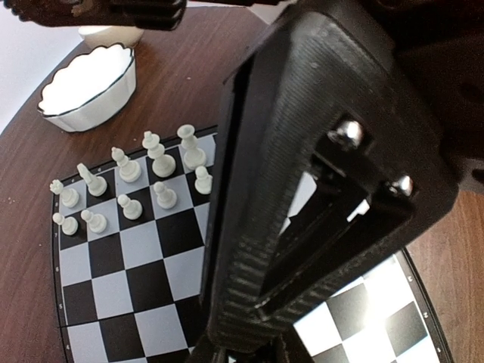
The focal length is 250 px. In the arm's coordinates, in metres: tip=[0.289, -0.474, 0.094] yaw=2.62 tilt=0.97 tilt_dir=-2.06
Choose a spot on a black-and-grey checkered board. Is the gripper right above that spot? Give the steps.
Black-and-grey checkered board: pixel (126, 280)
Going straight down, the gripper lands at: (251, 320)
Gap right in the image ≈ -0.093 m
Gap up in the image ≈ 0.023 m
Image right, in the arm's axes = (cos(yaw), sin(yaw)) = (cos(2.62), sin(2.62)) = (-0.867, 0.498)
Image up, in the arm's axes = (-sin(yaw), cos(yaw)) = (-0.498, -0.867)
Move = gap right × image right + gap up × image up = -0.093 × (-0.867, 0.498) + 0.023 × (-0.498, -0.867) = (0.069, -0.066) m
New position = tip + move = (0.289, -0.474) + (0.069, -0.066) = (0.358, -0.540) m
Length of the move = √(0.069² + (-0.066)²) = 0.095 m
Lined up (within 0.02 m)? 0.095 ≥ 0.02, so no
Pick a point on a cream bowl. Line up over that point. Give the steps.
Cream bowl: pixel (88, 91)
Going straight down, the gripper lands at: (251, 320)
Gap right in the image ≈ -0.228 m
Gap up in the image ≈ 0.256 m
Image right, in the arm's axes = (cos(yaw), sin(yaw)) = (cos(2.62), sin(2.62)) = (-0.867, 0.498)
Image up, in the arm's axes = (-sin(yaw), cos(yaw)) = (-0.498, -0.867)
Move = gap right × image right + gap up × image up = -0.228 × (-0.867, 0.498) + 0.256 × (-0.498, -0.867) = (0.070, -0.335) m
New position = tip + move = (0.289, -0.474) + (0.070, -0.335) = (0.359, -0.809) m
Length of the move = √(0.070² + (-0.335)²) = 0.342 m
Already lined up (within 0.02 m)? 0.342 ≥ 0.02, so no
